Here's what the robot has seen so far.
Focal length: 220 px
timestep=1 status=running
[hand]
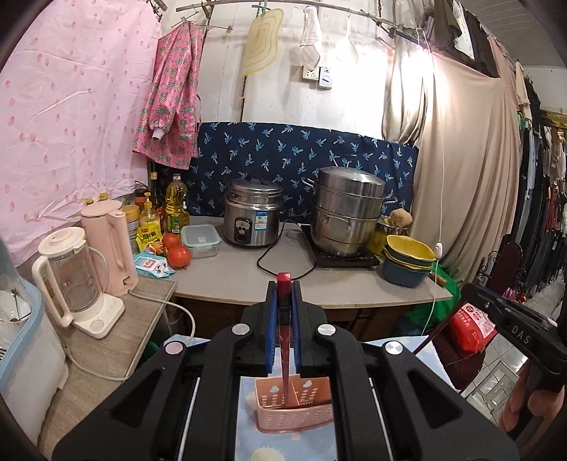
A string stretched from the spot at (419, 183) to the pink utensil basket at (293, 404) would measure 110 cm.
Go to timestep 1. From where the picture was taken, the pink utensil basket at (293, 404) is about 26 cm away.
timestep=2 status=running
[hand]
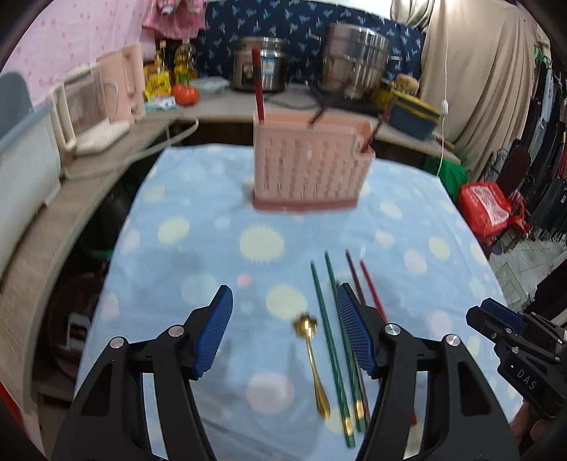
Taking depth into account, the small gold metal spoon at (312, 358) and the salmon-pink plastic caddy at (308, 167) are 25 cm apart.
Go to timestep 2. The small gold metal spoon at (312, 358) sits 20 cm from the camera.
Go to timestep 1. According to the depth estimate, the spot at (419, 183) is 95 cm from the camera.
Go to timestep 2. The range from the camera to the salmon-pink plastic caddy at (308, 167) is 30 cm.
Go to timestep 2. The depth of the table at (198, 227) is 31 cm.
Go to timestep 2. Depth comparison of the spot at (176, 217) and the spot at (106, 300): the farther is the spot at (176, 217).
